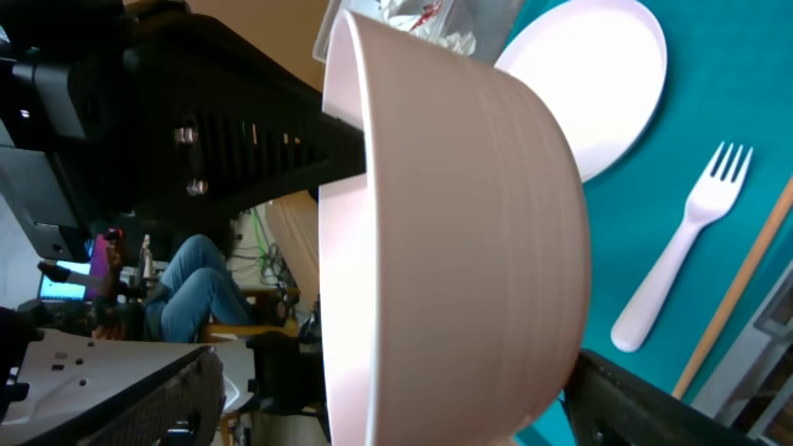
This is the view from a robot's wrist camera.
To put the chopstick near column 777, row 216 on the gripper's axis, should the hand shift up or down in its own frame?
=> Down.
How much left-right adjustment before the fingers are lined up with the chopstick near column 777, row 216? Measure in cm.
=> 23.4 centimetres to the right.
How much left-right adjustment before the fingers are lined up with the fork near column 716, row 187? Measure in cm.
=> 21.6 centimetres to the right.
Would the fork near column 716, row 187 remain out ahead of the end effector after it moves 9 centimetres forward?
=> Yes.
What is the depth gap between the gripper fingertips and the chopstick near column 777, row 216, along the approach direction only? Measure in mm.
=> About 153 millimetres.
